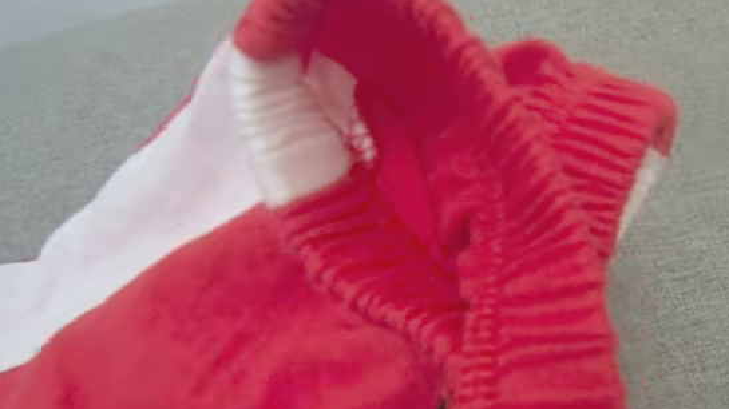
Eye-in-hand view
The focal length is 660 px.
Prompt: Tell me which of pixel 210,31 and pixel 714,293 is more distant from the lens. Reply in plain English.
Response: Of pixel 210,31 and pixel 714,293, the more remote from the camera is pixel 210,31.

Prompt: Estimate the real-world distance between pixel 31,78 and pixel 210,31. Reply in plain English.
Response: The direct distance between pixel 31,78 and pixel 210,31 works out to 7.1 cm.

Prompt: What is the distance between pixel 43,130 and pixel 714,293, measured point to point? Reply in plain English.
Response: Taking depth into account, pixel 43,130 and pixel 714,293 are 23.2 cm apart.

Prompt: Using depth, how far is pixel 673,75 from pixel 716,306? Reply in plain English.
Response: From pixel 673,75 to pixel 716,306 it is 8.5 cm.

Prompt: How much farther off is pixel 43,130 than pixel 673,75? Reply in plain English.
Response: How much farther pixel 43,130 is than pixel 673,75 from the camera: 7.4 cm.

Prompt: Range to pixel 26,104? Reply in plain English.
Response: The distance from the camera to pixel 26,104 is 28.4 cm.

